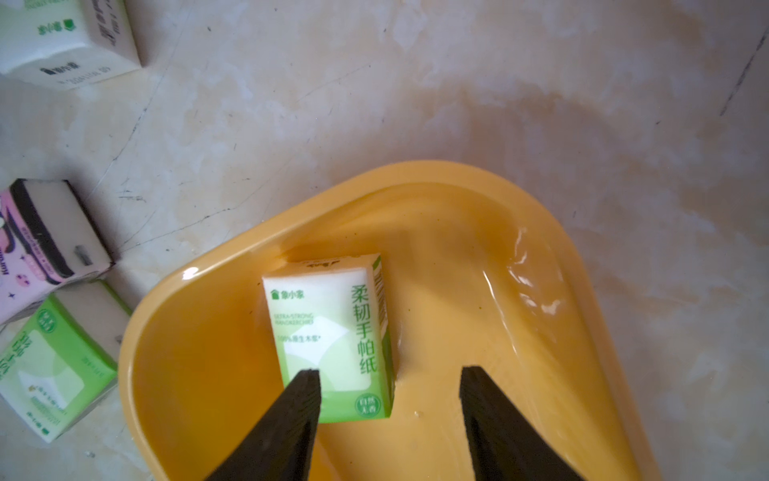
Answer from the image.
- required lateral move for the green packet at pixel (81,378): Left
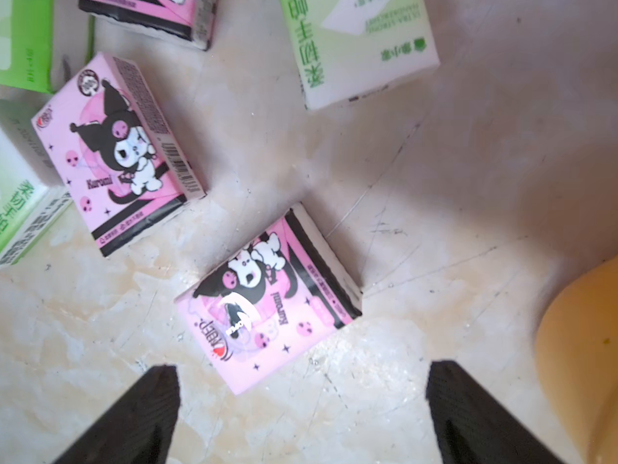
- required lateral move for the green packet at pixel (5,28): Left
